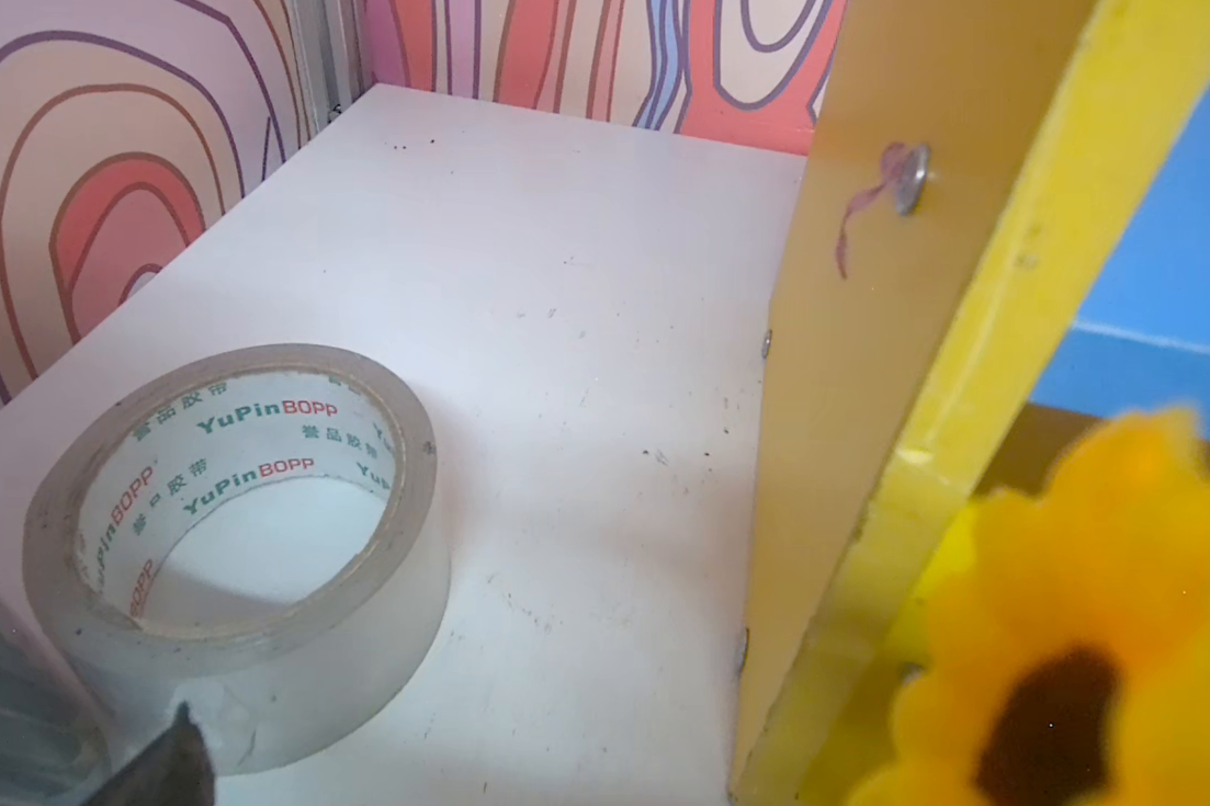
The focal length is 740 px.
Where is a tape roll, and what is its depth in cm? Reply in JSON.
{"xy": [260, 418], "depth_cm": 22.5}
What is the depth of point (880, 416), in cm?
10.9
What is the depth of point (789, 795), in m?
0.165
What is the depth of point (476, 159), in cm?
40.7
